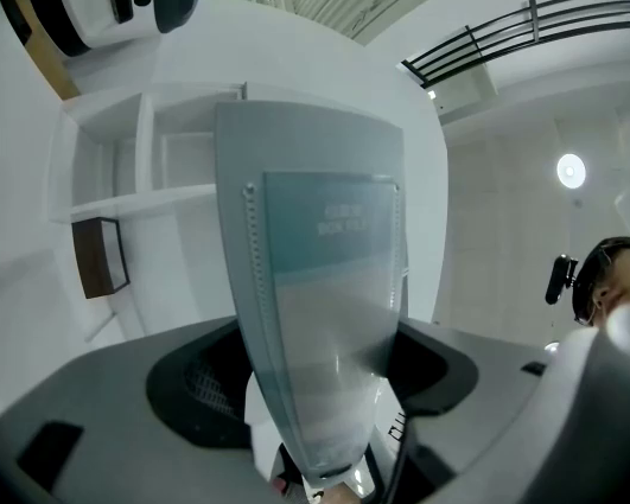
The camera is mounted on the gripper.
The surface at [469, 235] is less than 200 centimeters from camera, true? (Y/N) N
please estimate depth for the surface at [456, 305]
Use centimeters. 329.1 centimeters
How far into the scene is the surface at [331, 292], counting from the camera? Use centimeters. 7.7 centimeters
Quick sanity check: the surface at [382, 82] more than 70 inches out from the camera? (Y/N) N
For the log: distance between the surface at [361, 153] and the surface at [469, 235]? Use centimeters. 412.1 centimeters
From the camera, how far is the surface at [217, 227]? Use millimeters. 558 millimeters
